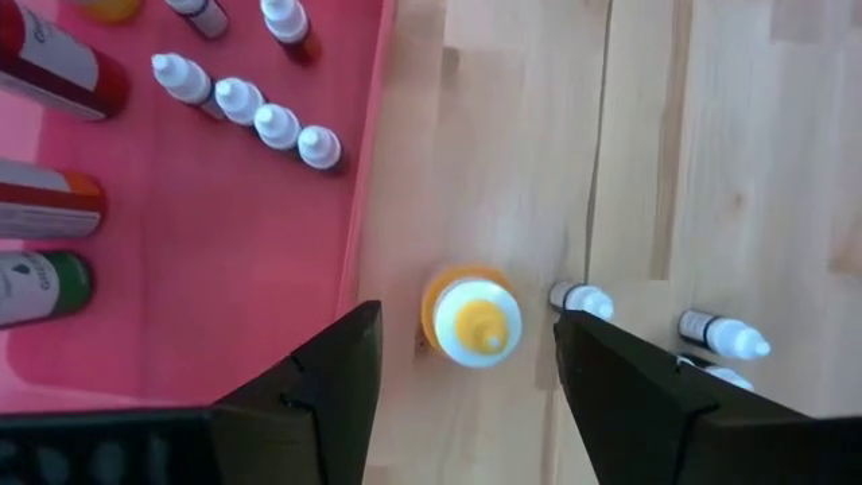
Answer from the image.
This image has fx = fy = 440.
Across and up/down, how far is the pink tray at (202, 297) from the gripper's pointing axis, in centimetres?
You'd move 13.0 centimetres left and 4.5 centimetres down.

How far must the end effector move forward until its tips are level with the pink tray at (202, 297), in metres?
Something like 0.104 metres.

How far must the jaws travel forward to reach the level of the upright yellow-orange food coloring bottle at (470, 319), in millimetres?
Around 16 millimetres to go.

